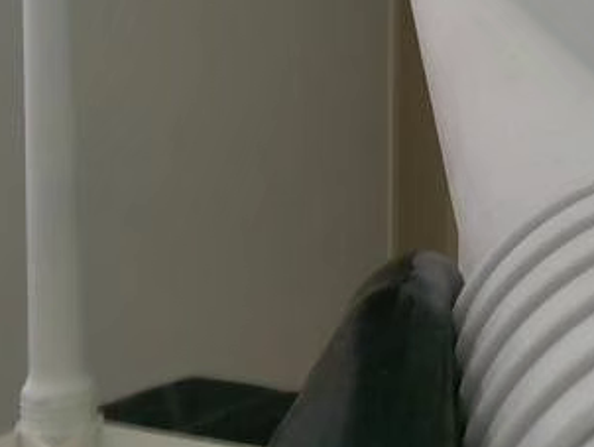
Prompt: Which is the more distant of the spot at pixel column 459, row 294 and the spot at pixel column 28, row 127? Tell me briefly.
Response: The spot at pixel column 28, row 127, it's more distant.

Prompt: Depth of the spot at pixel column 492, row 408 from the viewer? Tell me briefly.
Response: The spot at pixel column 492, row 408 sits about 0.062 m away.

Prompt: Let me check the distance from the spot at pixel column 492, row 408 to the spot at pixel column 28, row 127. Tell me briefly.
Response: roughly 0.478 m

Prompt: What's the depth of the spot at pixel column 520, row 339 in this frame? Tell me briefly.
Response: The spot at pixel column 520, row 339 sits about 0.062 m away.

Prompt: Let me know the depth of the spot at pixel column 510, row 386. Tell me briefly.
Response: The camera is 0.061 m from the spot at pixel column 510, row 386.

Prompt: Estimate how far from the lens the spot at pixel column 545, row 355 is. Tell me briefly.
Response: Maybe 0.060 m.

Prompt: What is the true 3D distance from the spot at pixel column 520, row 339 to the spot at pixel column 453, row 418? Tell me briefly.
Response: 0.008 m

